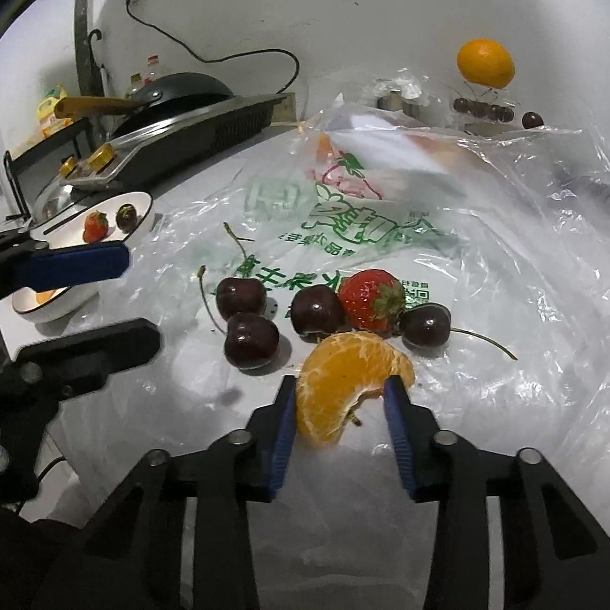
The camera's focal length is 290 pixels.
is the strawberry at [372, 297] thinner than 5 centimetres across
yes
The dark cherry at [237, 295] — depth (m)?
0.144 metres
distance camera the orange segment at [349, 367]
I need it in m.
0.118 metres
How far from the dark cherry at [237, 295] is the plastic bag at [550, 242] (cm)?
17.2 centimetres
